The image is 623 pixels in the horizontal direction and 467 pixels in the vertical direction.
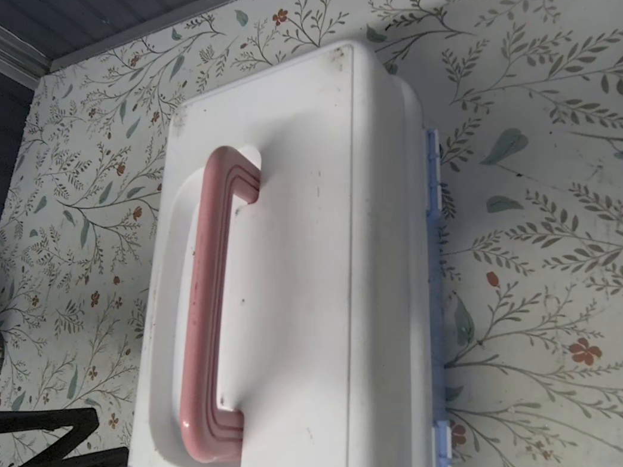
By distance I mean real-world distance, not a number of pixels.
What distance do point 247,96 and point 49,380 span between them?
43.9cm

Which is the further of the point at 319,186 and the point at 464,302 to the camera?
the point at 464,302

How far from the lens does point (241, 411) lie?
0.180 meters

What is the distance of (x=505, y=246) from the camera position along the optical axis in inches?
10.09

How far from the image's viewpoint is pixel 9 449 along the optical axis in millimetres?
483

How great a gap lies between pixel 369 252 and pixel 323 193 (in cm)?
3.6

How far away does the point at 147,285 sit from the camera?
433mm

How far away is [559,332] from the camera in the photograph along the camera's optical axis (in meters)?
0.227

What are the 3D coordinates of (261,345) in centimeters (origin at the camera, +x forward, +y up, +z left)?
(18.2, -4.9, 2.2)

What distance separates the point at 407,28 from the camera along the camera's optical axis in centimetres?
34.6

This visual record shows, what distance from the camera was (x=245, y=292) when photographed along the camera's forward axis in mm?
195

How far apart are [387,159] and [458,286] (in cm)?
12.1

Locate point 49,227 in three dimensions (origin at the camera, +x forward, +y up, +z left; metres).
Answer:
(0.569, 0.005, 0.354)

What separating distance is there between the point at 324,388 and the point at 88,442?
37.7cm

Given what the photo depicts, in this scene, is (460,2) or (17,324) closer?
(460,2)

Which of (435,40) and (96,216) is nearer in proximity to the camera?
(435,40)

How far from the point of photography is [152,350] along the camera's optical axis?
213 millimetres
